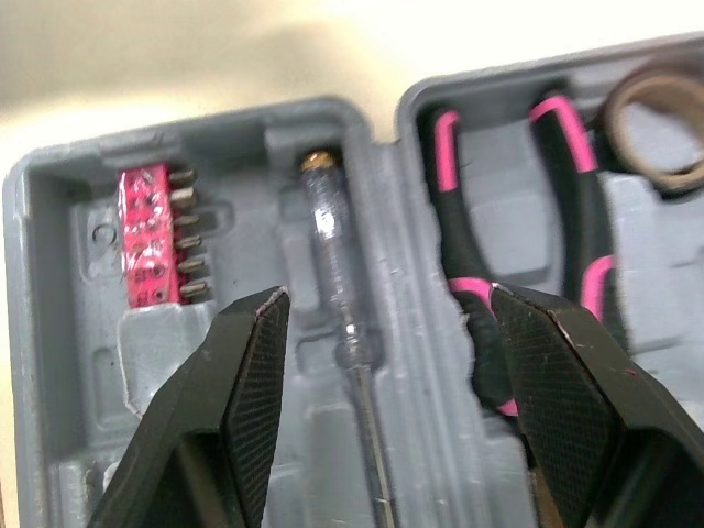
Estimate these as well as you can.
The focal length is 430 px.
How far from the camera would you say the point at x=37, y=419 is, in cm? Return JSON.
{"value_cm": 12.6}
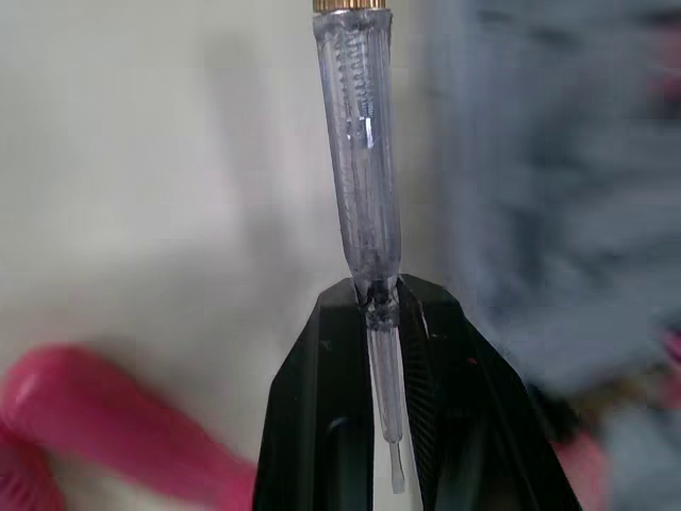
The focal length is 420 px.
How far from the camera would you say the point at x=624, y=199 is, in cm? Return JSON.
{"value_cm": 12.0}
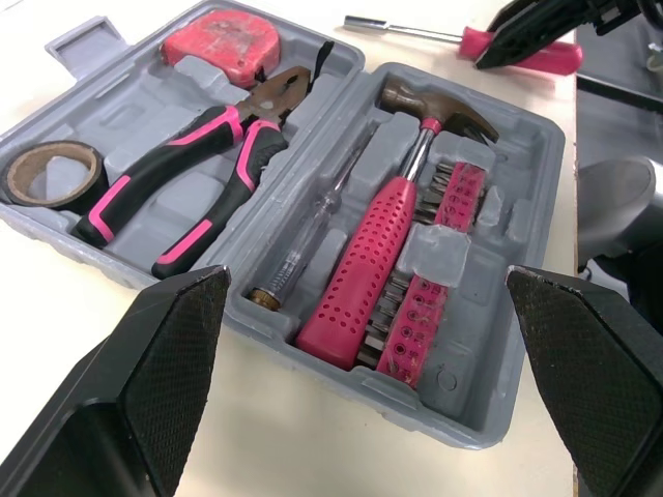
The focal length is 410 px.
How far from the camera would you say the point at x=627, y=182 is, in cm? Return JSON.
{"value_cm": 32.9}
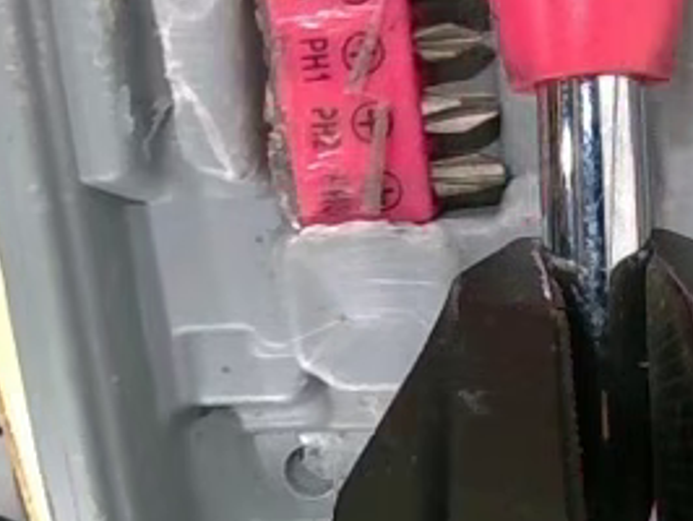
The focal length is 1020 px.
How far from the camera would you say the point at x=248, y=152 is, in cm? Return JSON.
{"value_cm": 12.3}
